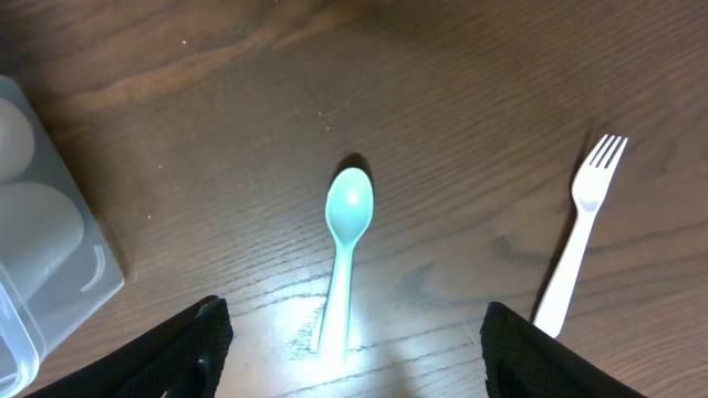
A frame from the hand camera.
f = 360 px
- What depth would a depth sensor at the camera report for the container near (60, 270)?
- about 21.4 cm
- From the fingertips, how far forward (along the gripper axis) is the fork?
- about 16.3 cm
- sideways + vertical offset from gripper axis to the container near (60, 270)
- 17.5 cm left, 5.8 cm down
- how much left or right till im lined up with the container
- 17.5 cm left
